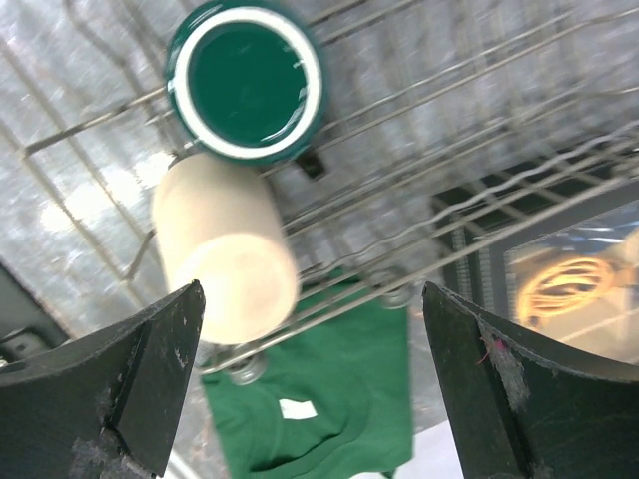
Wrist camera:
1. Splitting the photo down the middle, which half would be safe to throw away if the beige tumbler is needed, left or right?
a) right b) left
a) right
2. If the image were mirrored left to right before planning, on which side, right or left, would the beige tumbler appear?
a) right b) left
a) right
